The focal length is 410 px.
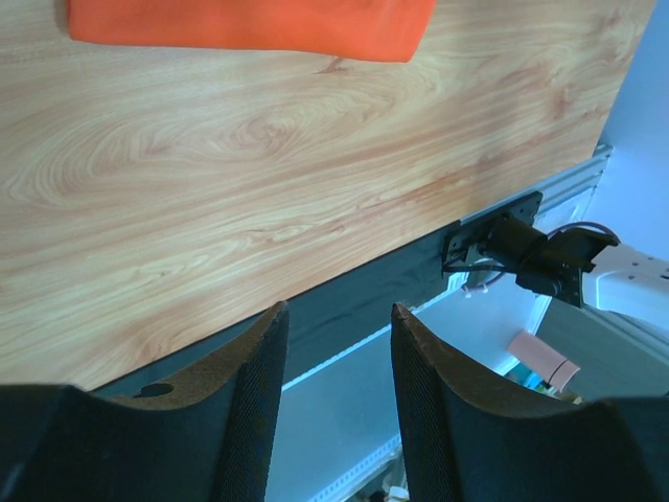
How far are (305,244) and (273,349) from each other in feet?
0.855

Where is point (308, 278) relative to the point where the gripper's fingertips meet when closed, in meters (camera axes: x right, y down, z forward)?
(-0.031, 0.003, 0.246)

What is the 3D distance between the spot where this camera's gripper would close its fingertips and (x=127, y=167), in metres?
0.175

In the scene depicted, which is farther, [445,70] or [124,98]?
[445,70]

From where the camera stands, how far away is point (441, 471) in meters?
0.074

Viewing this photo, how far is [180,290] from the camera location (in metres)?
0.313

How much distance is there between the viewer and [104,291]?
0.905 feet

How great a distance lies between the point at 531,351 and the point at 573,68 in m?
0.595

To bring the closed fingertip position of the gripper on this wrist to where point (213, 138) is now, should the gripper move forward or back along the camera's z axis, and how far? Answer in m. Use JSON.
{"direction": "forward", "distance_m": 0.118}

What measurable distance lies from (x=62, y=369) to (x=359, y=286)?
275mm

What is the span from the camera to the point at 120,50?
8.33 inches

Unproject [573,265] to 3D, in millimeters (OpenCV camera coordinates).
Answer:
(252, 12, 440)

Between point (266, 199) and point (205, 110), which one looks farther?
point (266, 199)

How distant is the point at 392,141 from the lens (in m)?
0.367

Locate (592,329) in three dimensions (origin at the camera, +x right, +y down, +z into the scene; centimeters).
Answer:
(51.5, 15.6, 83.1)

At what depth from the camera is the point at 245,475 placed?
8.3 cm

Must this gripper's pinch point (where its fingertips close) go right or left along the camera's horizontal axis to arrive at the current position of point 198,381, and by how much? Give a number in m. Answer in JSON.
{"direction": "left", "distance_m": 0.026}

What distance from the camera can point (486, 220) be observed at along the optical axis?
0.530m

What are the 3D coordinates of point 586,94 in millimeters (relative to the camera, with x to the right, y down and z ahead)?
(329, -214, 541)

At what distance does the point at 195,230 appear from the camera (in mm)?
294

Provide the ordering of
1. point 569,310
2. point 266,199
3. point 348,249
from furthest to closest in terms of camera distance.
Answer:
point 569,310, point 348,249, point 266,199

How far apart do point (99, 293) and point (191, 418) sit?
0.266 metres

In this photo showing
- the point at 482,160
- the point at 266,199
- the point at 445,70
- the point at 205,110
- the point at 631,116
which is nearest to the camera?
the point at 205,110

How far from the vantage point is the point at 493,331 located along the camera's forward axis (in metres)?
0.788

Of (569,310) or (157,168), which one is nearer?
(157,168)

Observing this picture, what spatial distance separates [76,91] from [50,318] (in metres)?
0.147

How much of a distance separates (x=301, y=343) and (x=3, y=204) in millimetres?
287
